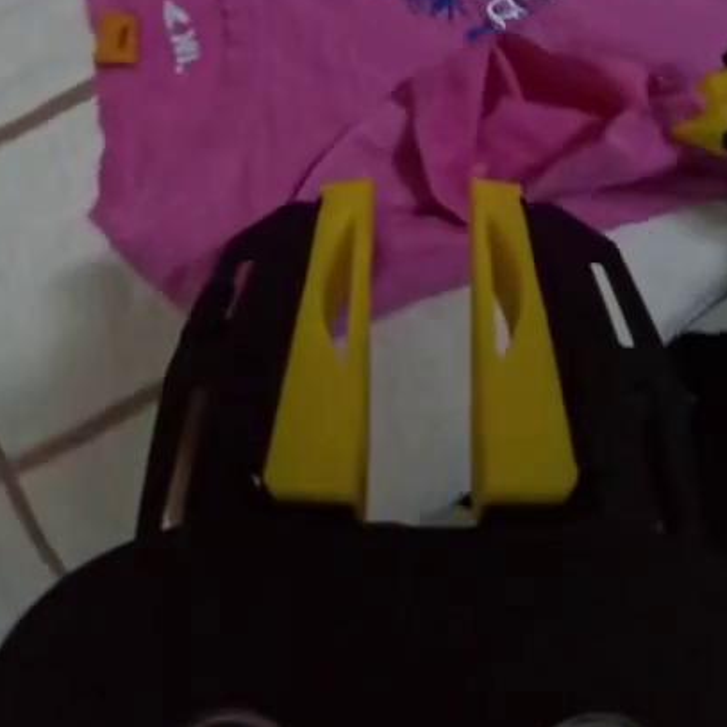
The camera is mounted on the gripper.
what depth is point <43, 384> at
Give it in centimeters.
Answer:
That's 29 cm.
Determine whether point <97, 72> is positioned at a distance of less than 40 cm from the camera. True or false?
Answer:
True
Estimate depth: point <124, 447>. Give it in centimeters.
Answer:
It's roughly 31 cm from the lens.
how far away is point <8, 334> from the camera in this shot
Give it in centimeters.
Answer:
Its depth is about 28 cm.
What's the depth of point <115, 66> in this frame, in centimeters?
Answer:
Close to 25 cm.
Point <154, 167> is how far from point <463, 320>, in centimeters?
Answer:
It comes to 21 cm.
